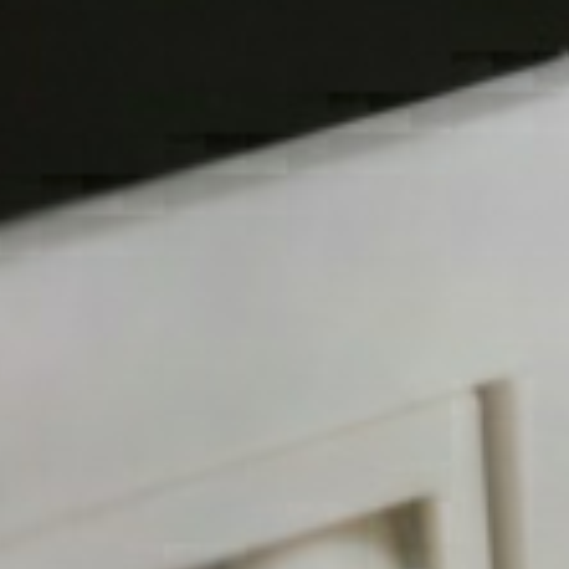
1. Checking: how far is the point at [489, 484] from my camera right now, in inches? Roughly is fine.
4
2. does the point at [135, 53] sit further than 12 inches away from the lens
no
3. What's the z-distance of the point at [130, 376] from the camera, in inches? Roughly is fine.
4
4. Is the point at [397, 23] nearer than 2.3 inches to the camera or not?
no
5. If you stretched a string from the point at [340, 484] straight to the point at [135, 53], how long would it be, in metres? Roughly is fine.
0.05
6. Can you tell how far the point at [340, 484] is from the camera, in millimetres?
107
